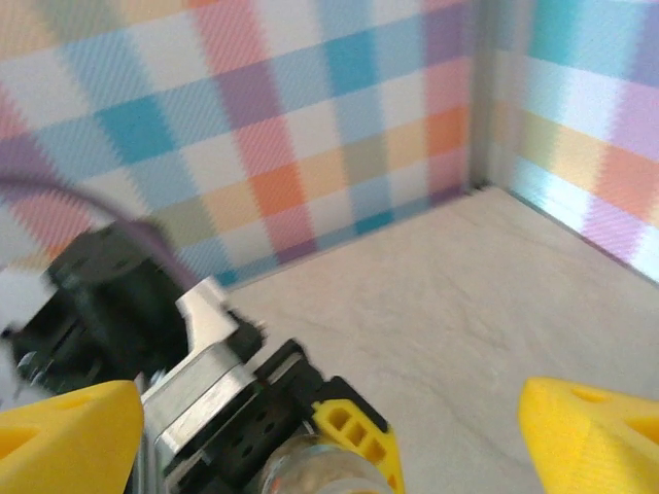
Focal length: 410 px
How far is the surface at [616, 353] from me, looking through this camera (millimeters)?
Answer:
501
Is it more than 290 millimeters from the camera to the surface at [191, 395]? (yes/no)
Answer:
No
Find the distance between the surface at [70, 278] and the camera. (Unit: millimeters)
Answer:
211
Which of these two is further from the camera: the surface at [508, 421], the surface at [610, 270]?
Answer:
surface at [610, 270]
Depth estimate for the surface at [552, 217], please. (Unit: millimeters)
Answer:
714
